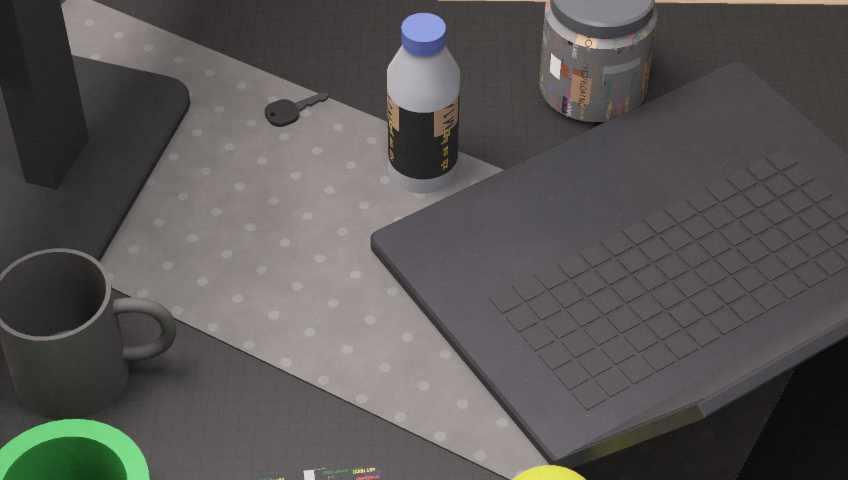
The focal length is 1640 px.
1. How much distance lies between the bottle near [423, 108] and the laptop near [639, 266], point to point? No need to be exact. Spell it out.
nineteen centimetres
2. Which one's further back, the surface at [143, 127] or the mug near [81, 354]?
the surface at [143, 127]
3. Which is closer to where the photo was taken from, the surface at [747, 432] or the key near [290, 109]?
the surface at [747, 432]
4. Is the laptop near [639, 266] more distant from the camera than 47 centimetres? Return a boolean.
true
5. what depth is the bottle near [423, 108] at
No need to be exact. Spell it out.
one hundred thirteen centimetres
